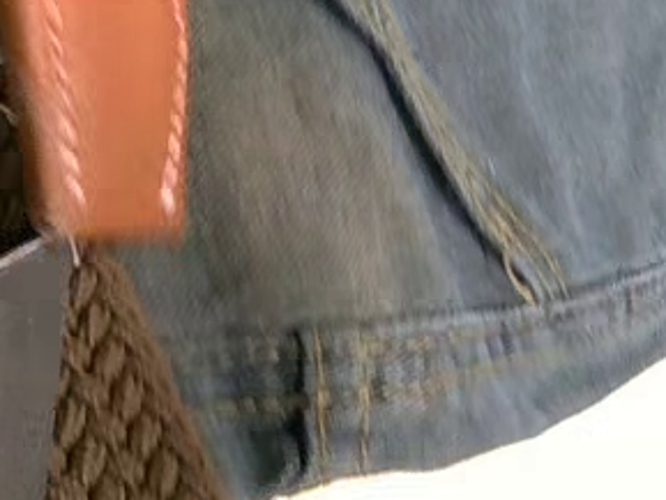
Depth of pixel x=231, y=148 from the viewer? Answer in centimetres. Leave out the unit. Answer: 13.5
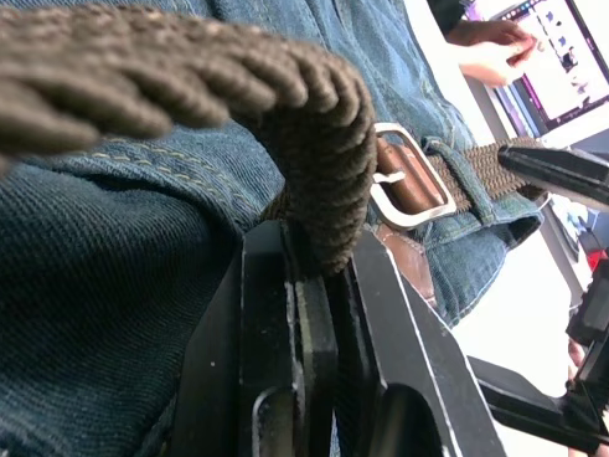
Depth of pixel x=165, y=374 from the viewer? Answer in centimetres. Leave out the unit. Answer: 8.2
